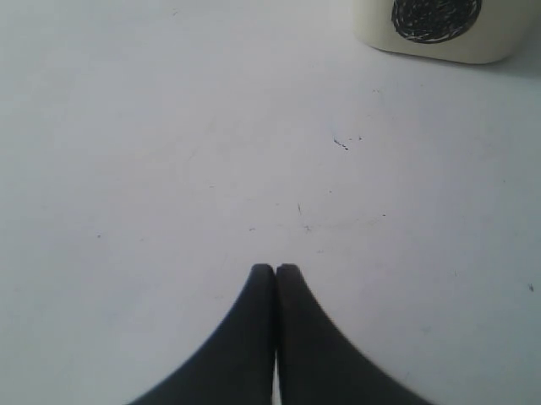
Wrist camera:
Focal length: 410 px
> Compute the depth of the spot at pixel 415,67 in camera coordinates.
15.2in
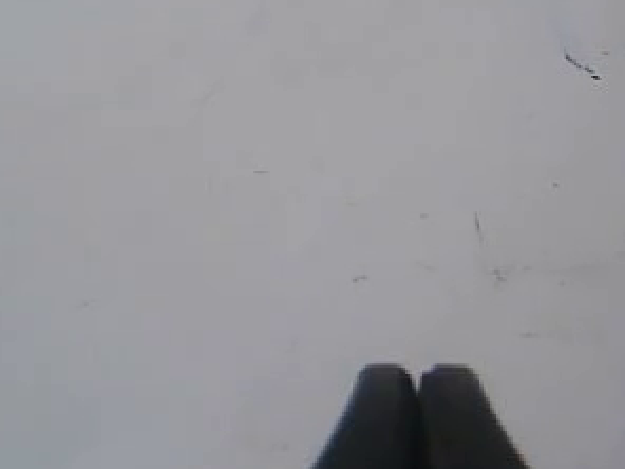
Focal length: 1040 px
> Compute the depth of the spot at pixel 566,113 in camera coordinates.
11.5in
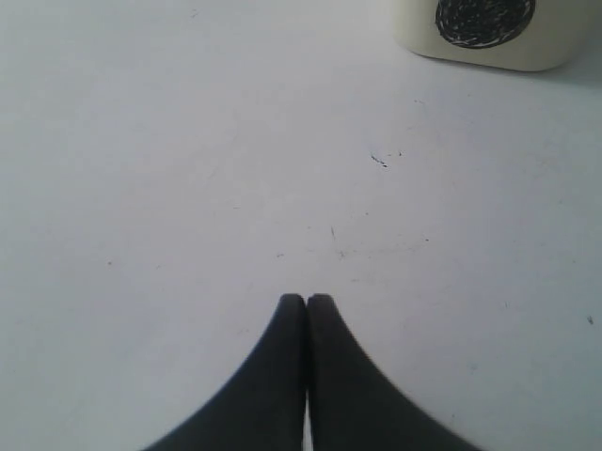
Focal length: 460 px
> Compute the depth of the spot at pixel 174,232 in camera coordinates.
10.6in
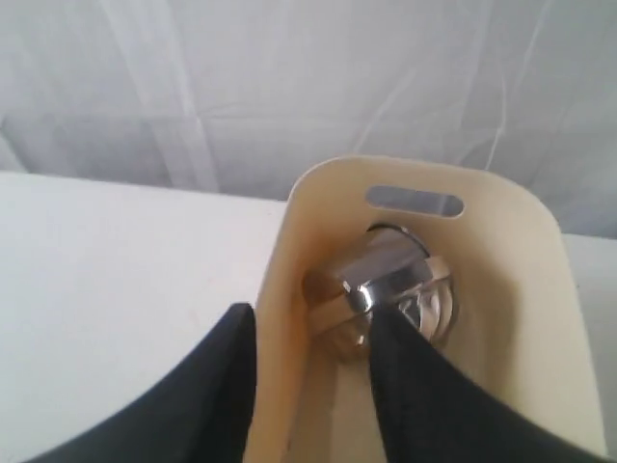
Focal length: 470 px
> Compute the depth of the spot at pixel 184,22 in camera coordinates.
16.7in
